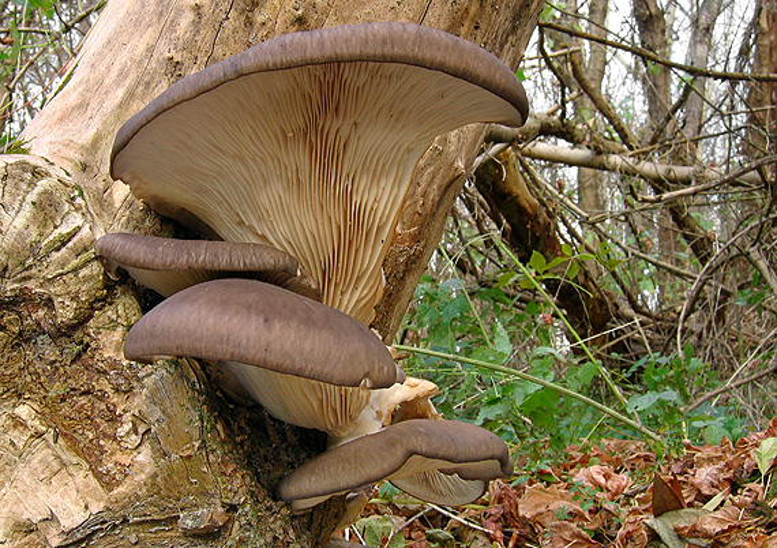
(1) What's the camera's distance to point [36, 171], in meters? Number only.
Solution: 0.580
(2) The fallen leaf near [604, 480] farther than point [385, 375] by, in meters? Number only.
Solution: 0.308
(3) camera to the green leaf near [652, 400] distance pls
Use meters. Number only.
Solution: 0.874
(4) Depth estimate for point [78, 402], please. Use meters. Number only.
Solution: 0.567
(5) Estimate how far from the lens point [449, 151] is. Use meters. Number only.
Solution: 0.721
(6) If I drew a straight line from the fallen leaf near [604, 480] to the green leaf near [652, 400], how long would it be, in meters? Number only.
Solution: 0.092
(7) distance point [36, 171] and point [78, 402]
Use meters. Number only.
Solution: 0.152
